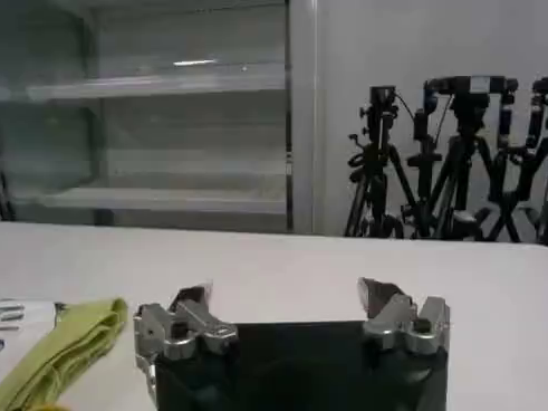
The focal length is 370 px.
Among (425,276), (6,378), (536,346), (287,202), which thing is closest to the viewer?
(6,378)

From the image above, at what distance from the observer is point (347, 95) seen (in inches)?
59.98

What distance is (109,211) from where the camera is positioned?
1.642m

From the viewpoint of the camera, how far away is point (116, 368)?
1.073 ft

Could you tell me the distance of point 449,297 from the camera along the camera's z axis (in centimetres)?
42.6

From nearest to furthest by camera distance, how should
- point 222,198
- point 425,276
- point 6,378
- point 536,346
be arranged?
point 6,378 → point 536,346 → point 425,276 → point 222,198

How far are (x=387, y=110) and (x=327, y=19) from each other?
67.3 cm

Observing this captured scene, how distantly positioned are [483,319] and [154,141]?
1.428m

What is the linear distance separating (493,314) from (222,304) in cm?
30.0

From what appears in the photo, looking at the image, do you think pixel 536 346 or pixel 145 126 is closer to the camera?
pixel 536 346

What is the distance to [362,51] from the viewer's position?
58.46 inches

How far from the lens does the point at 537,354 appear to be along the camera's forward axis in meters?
0.322

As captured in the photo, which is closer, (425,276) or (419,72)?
(425,276)

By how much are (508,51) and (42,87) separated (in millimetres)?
1675

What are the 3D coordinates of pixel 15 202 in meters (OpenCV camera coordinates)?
(-0.860, -0.009, 1.230)

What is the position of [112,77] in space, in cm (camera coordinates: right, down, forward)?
(-67.5, -53.2, 155.3)

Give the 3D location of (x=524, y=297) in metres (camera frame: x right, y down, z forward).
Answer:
(0.292, 0.107, 0.421)

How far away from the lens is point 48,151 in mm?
1360

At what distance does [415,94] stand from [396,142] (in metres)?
0.204

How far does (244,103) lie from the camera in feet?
4.701

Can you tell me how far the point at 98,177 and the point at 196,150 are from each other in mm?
459

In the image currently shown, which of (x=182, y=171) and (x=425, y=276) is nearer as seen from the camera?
(x=425, y=276)

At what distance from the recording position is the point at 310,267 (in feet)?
1.717
